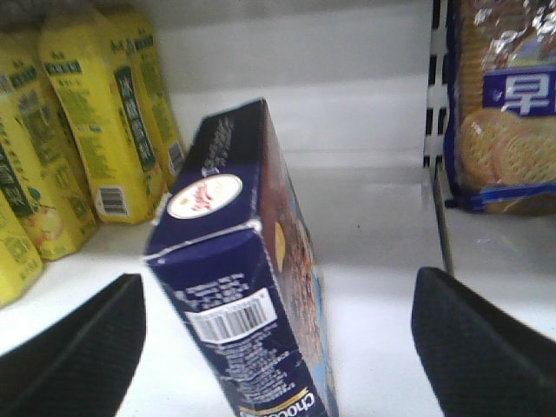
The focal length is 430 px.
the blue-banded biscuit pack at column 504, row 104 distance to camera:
30.8 centimetres
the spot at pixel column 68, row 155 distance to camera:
37.5 centimetres
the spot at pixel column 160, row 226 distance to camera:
15.8 centimetres
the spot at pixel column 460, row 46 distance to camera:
31.9 centimetres
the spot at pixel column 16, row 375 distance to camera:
6.9 centimetres
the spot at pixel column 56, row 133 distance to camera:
35.6 centimetres
